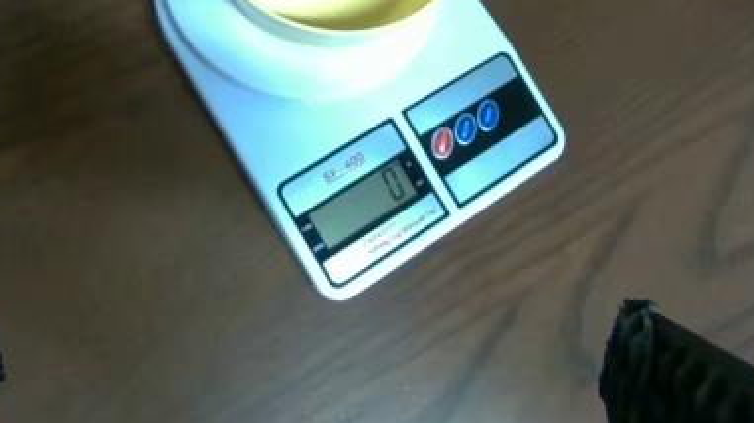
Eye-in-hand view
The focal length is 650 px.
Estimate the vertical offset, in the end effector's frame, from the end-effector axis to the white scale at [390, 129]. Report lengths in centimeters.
Down: 7.1 cm
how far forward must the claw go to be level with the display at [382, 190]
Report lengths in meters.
Roughly 0.191 m
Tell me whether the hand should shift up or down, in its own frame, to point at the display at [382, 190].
Down
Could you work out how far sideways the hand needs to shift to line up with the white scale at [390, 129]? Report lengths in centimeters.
Right: 4.1 cm
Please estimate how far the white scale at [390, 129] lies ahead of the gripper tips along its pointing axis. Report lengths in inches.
Roughly 8.2 in
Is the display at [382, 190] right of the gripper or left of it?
Right
